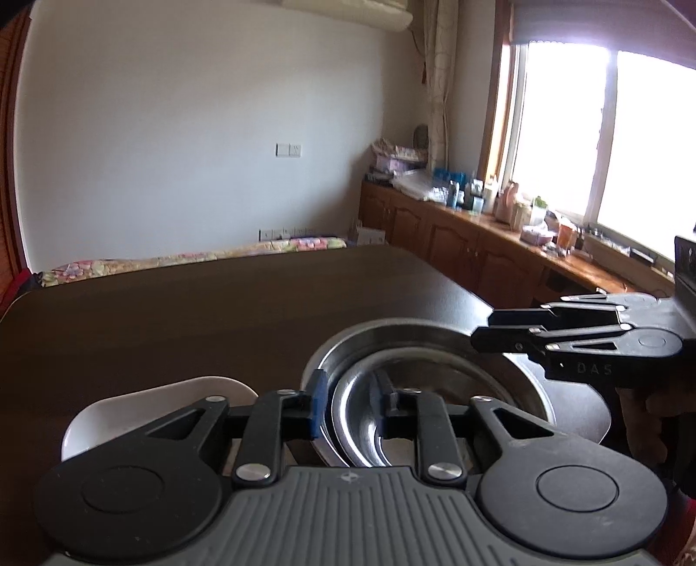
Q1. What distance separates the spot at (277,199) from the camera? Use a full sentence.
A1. Seen from the camera, the spot at (277,199) lies at a depth of 2.11 m.

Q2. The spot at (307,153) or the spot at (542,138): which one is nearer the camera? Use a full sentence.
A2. Looking at the spot at (307,153) and the spot at (542,138), the camera sits closer to the spot at (542,138).

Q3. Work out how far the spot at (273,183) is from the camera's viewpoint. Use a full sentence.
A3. The camera sees the spot at (273,183) at a depth of 2.04 m.

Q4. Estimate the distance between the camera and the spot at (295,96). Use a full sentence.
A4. By my estimate, the spot at (295,96) is 1.79 m from the camera.

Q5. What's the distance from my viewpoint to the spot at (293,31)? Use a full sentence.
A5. In this image, the depth of the spot at (293,31) is roughly 1.53 m.

